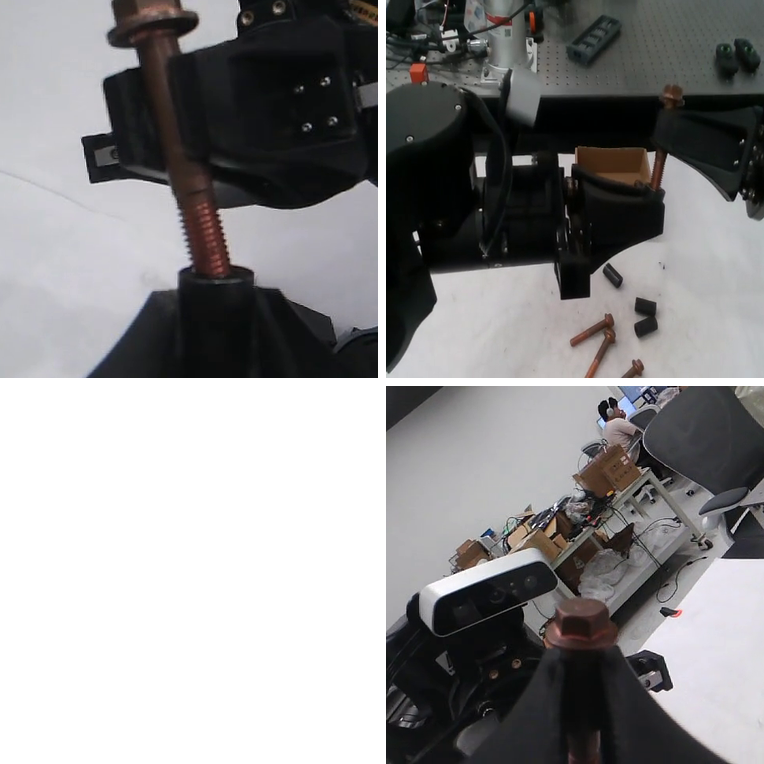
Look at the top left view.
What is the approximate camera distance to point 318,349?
0.286 feet

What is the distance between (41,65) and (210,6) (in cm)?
22.8

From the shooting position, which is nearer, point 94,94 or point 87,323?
point 87,323

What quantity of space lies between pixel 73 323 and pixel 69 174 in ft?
0.792

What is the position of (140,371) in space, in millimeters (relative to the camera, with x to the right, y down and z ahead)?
(-8, 29, 82)

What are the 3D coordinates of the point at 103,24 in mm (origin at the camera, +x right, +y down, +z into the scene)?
(-102, -198, 609)

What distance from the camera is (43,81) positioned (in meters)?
0.653

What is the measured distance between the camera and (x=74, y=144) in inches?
26.75

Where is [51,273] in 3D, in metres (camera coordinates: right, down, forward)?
(-0.156, 0.096, 0.577)

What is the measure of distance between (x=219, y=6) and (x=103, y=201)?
304 mm

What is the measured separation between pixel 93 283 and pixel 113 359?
518mm

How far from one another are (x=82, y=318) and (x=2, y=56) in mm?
351

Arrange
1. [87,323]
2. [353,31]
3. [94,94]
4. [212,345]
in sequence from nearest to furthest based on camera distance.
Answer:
1. [212,345]
2. [353,31]
3. [87,323]
4. [94,94]

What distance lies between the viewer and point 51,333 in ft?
1.637

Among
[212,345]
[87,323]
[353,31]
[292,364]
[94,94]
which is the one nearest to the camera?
[292,364]

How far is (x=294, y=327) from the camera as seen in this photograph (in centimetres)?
9.4

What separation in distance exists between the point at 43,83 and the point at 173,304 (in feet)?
1.969

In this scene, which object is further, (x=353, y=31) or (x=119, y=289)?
(x=119, y=289)

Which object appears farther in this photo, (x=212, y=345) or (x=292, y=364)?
(x=212, y=345)

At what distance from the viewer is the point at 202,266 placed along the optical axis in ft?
0.355

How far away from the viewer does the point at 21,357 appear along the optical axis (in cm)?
46.4

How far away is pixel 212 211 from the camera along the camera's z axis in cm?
11.1

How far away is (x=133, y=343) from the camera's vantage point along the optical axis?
0.091m
